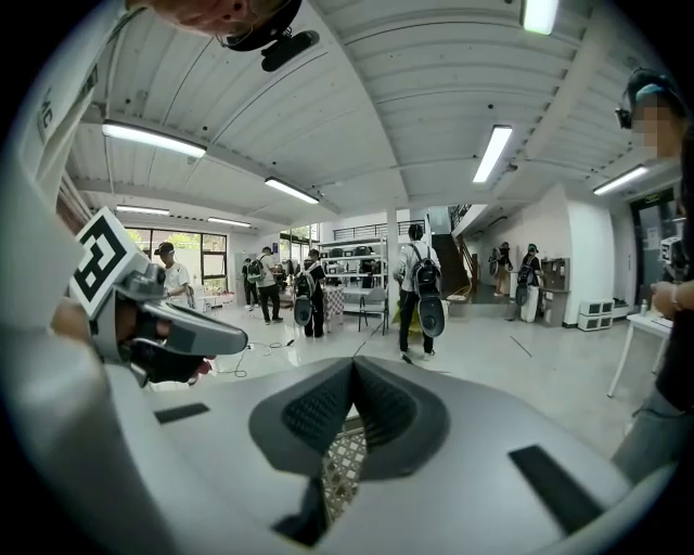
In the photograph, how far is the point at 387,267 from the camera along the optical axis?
3897mm

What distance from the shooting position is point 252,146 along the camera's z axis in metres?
1.703

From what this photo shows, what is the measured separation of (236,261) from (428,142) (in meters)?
6.071

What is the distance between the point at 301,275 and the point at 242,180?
216.1 centimetres

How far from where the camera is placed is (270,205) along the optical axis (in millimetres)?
3664

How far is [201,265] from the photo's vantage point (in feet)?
14.088

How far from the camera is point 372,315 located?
3803mm

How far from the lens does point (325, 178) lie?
282.3cm

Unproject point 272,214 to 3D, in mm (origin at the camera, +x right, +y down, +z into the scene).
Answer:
(-2320, -1794, 4376)

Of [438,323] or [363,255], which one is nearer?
[438,323]

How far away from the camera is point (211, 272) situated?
463.9 cm

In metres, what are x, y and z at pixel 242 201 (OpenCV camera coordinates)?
(-2.593, -1.757, 3.270)

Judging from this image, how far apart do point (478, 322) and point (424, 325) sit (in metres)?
2.080

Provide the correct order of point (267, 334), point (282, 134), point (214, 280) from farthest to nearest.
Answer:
1. point (214, 280)
2. point (267, 334)
3. point (282, 134)

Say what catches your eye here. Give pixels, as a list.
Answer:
- woven floor (345,456)

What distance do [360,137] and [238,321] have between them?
4329 mm

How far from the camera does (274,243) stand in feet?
19.466

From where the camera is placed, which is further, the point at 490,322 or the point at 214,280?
the point at 214,280
